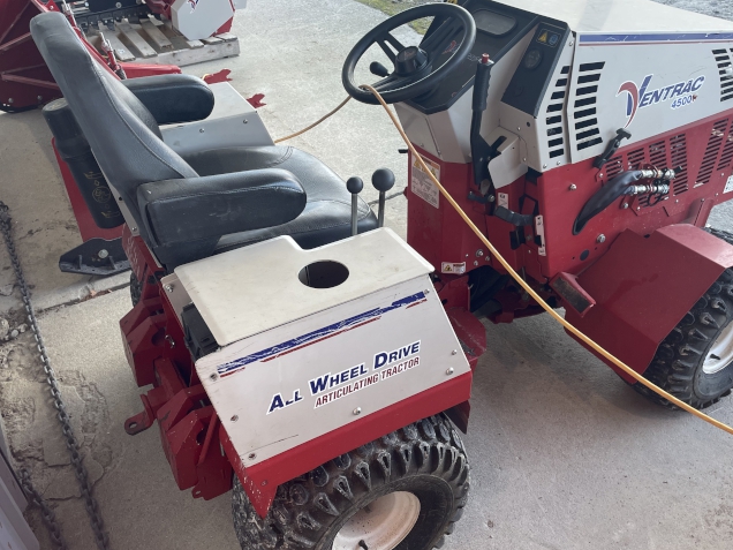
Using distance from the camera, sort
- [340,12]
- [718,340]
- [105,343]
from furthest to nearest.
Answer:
1. [340,12]
2. [105,343]
3. [718,340]

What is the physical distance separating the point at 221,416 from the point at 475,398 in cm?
114

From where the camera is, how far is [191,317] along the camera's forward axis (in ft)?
4.52

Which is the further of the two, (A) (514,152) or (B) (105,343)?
(B) (105,343)

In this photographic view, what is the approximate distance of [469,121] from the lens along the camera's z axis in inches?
69.3

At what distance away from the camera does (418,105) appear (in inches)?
69.7

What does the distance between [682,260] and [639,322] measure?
0.70 feet

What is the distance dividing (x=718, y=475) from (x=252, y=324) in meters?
1.48

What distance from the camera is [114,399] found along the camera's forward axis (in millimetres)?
2244

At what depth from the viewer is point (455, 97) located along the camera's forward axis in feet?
5.60

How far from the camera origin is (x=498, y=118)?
1.77 meters

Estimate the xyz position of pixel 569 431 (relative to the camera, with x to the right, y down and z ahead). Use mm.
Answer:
(627, 483, 2066)

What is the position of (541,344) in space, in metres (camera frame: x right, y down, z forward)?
(0.63, 0.25, 2.40)

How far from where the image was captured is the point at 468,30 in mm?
1645

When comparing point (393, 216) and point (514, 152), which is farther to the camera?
point (393, 216)

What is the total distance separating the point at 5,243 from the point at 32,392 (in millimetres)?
1083

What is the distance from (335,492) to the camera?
4.67 ft

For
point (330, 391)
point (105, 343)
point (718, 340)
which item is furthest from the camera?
point (105, 343)

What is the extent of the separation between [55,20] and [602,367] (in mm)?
1928

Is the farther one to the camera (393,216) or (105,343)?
(393,216)

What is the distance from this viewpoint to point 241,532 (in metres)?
1.51

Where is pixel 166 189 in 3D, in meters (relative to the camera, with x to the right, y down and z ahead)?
(-0.42, -0.18, 1.40)

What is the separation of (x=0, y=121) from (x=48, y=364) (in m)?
2.64
